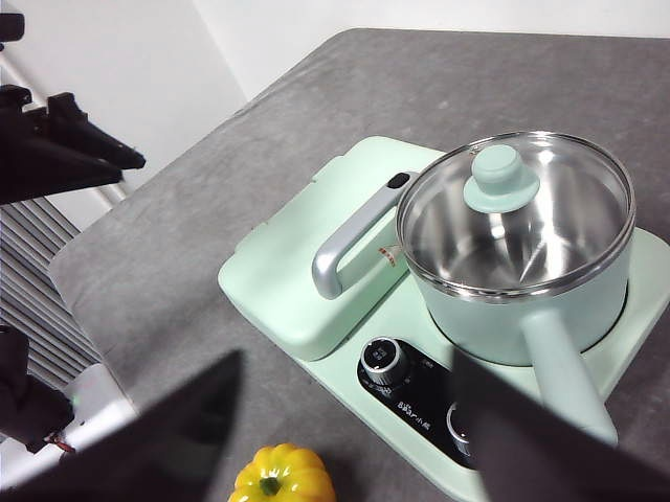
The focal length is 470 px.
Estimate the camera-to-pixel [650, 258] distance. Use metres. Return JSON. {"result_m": 0.362}
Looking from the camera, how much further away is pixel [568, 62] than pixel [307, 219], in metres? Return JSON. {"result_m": 0.169}
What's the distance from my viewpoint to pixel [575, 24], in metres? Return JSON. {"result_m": 0.705}
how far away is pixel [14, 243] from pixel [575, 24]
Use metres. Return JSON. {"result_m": 1.501}
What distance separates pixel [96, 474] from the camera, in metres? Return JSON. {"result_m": 0.070}
